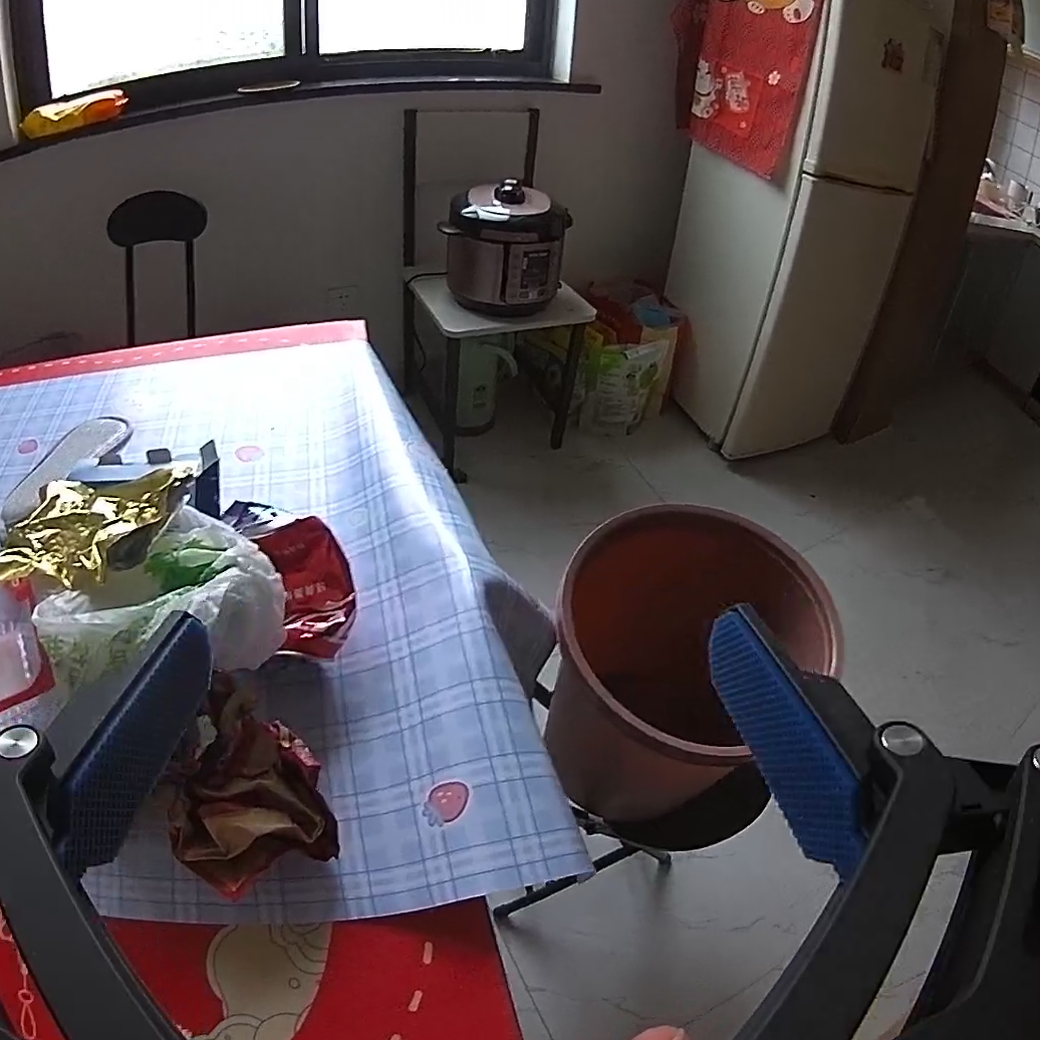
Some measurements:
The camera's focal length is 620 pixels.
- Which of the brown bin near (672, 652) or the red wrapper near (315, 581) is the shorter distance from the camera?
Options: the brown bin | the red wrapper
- the red wrapper
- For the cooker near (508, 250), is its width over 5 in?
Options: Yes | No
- Yes
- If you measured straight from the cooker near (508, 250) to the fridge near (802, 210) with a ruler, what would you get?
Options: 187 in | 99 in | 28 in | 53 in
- 28 in
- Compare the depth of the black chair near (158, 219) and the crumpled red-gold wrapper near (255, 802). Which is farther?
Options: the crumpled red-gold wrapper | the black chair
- the black chair
